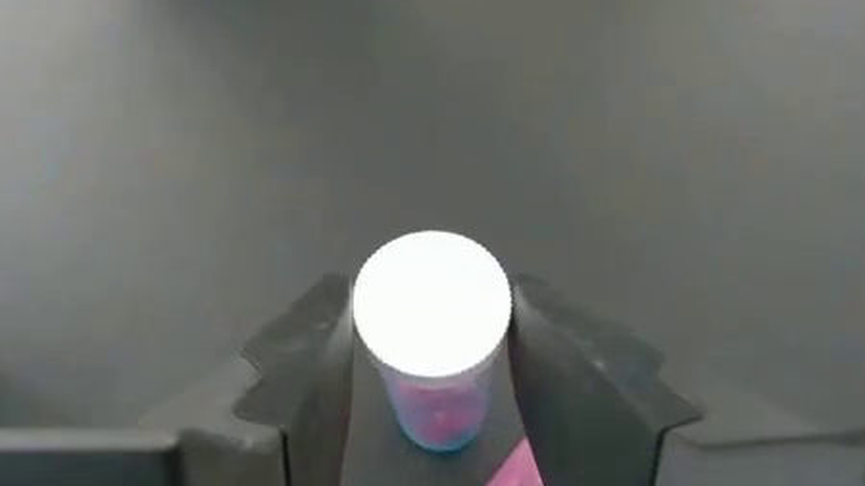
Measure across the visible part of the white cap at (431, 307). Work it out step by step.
Real span: about 2.5 cm
Opposite edges: (431, 231), (431, 377)
Span in the image = 377 - 231 = 146 px
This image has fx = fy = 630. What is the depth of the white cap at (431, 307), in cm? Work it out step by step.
Distance from the camera = focal length * real span / span in the image = 630 * 2.5 / 146 = 10.8 cm
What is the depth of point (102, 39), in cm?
23.8
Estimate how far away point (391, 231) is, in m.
0.184
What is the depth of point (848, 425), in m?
0.147
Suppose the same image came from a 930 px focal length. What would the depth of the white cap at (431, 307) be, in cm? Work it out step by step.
Distance from the camera = focal length * real span / span in the image = 930 * 2.5 / 146 = 15.9 cm
